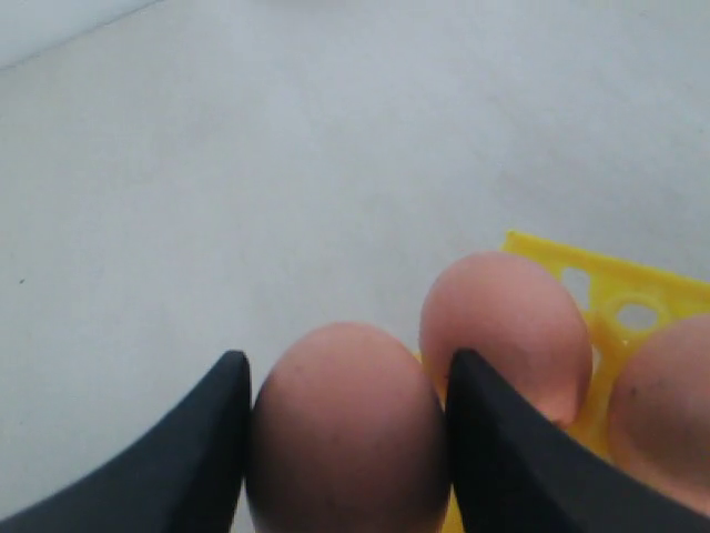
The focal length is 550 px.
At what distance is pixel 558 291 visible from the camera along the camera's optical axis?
0.465 ft

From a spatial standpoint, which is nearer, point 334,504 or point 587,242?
point 334,504

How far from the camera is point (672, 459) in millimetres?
108

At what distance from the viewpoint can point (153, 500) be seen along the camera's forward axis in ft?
0.218

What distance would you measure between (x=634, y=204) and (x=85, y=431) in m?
0.243

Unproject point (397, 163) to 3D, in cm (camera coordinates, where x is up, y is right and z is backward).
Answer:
(4.2, 2.3, -29.0)

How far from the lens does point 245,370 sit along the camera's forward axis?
10.7cm

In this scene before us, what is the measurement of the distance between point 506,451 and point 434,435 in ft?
0.058

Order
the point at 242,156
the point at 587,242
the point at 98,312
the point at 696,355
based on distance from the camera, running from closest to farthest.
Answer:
the point at 696,355 < the point at 587,242 < the point at 98,312 < the point at 242,156

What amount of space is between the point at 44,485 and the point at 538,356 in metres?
0.194

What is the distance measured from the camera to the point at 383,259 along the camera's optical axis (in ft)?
0.806

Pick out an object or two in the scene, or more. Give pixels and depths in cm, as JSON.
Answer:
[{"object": "brown egg", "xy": [344, 428], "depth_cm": 9.4}]

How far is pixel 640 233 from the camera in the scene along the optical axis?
0.218m

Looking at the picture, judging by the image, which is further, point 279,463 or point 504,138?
point 504,138

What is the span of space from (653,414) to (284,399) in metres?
0.075

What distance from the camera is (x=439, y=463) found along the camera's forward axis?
99mm

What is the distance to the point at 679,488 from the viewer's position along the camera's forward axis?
107mm

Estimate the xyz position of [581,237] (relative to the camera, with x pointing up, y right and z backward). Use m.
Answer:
(0.002, 0.093, -0.224)
